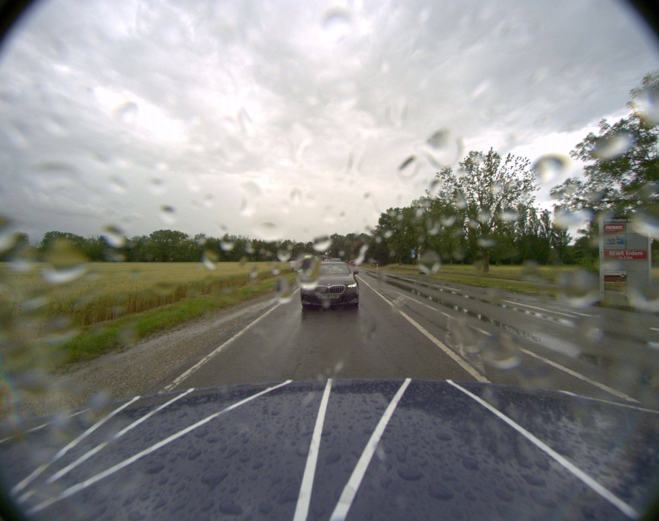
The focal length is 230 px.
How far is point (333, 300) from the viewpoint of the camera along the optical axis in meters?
6.80

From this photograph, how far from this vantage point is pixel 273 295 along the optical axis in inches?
442

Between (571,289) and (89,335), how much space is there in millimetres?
23037

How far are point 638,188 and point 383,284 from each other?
528 inches

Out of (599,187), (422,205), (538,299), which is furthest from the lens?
(422,205)

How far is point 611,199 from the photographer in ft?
46.3

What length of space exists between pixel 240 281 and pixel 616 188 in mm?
24327

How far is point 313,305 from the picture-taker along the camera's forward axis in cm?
693

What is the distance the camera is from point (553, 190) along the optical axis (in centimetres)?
1442

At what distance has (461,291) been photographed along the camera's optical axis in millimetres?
12706

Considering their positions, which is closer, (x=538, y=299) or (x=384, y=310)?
(x=384, y=310)

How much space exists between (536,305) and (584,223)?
8.54 meters

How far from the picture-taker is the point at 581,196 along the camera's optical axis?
1341 cm

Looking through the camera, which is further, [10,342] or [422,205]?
[422,205]

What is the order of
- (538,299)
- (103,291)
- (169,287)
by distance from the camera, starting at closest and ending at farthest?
(103,291) → (169,287) → (538,299)

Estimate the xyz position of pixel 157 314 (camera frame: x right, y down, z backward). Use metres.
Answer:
(-6.17, 1.84, -8.24)

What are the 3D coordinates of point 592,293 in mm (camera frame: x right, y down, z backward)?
(13456, 1564, -11882)

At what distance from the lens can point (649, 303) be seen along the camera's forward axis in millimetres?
8964

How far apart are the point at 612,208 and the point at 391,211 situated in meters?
39.6

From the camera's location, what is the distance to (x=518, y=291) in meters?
13.1

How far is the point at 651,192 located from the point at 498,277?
12687 mm

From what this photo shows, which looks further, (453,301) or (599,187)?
(599,187)

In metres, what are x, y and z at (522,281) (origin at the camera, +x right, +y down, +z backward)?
(16.15, 1.53, -19.50)
